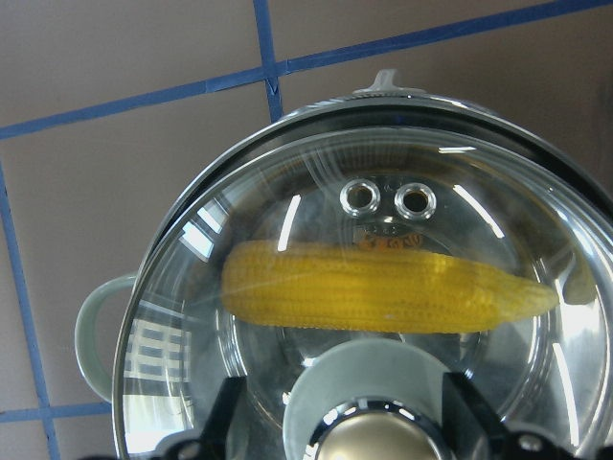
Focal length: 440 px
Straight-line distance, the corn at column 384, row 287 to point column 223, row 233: 9 cm.
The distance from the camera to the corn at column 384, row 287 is 23 cm.
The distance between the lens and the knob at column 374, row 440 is 14 cm.
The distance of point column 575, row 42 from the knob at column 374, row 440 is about 29 cm.
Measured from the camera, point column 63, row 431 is 37 cm away.
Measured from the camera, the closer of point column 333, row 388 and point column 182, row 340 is point column 333, row 388.
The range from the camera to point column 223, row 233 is 22 cm.
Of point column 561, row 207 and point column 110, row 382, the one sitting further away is point column 110, row 382.
